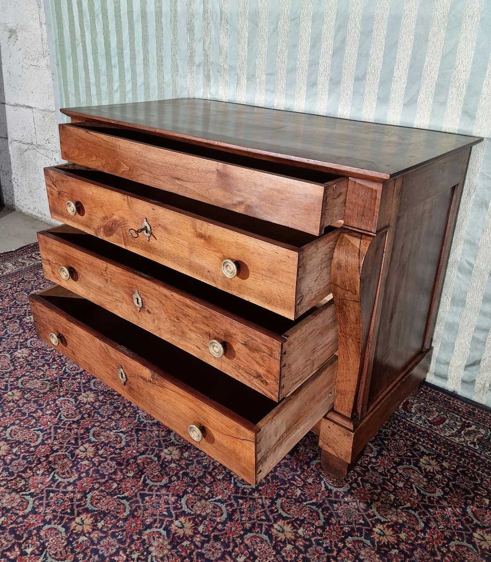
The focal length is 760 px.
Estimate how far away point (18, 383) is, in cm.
285.5
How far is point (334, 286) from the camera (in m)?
2.169
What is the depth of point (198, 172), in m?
2.222
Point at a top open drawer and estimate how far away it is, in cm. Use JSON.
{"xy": [210, 174], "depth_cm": 219.3}
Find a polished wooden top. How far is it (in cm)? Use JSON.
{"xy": [286, 134], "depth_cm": 240.0}
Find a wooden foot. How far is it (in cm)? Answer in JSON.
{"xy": [337, 464], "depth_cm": 245.0}
